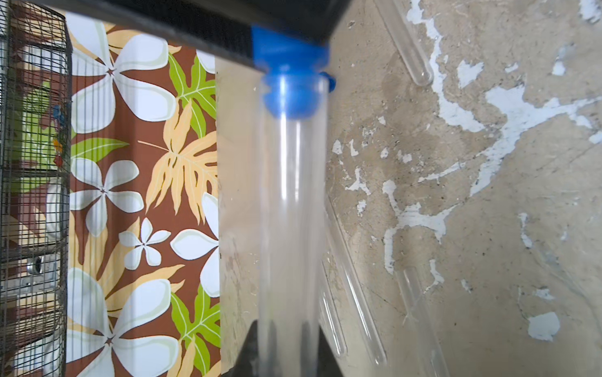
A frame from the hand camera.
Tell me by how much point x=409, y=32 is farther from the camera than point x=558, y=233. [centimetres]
6.6 centimetres
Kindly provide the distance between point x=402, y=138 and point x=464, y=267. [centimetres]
9.6 centimetres
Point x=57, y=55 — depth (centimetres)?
45.8 centimetres
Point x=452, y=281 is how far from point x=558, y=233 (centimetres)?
6.5 centimetres
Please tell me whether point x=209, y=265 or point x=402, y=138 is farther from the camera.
point x=209, y=265
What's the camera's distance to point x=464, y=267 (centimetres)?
18.7 centimetres
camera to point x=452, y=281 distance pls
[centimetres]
19.4 centimetres
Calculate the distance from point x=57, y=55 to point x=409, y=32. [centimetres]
58.3 centimetres
